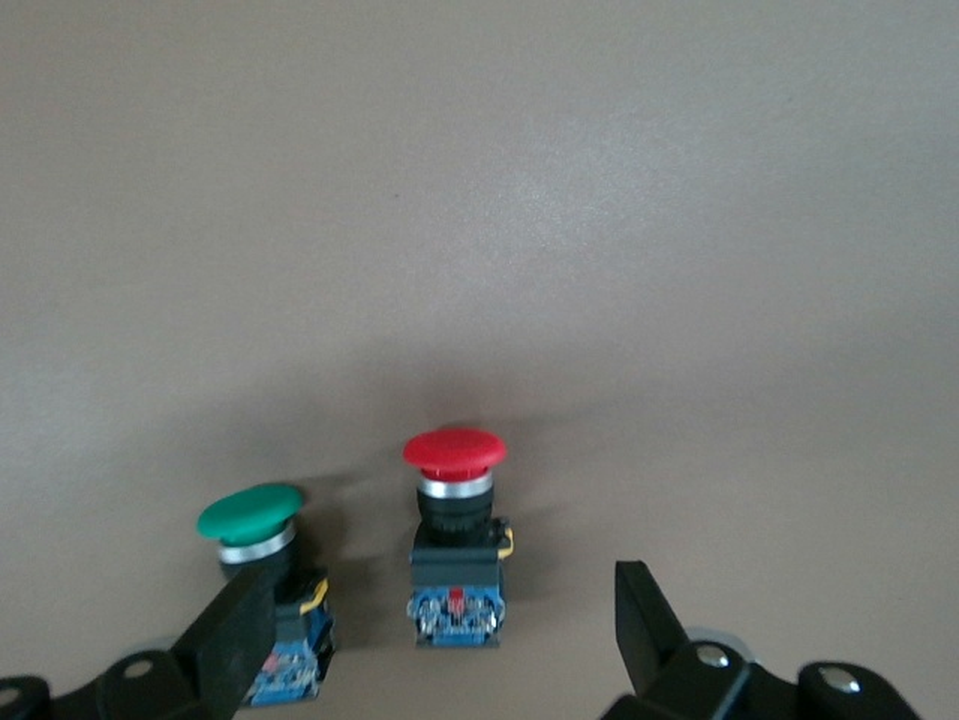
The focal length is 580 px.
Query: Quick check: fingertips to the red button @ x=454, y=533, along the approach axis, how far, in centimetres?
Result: Roughly 5cm.
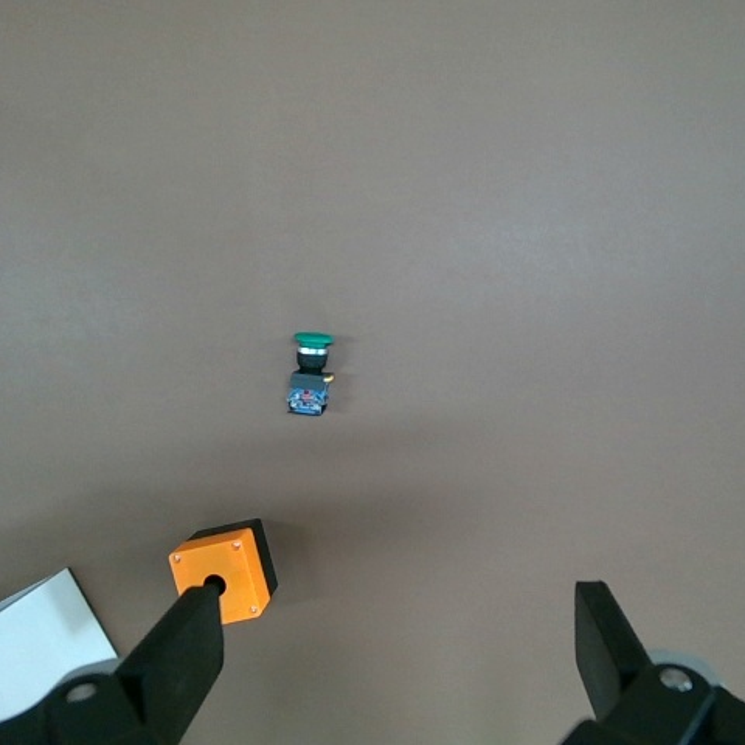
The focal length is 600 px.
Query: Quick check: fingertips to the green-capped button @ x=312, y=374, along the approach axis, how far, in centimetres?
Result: Roughly 43cm.
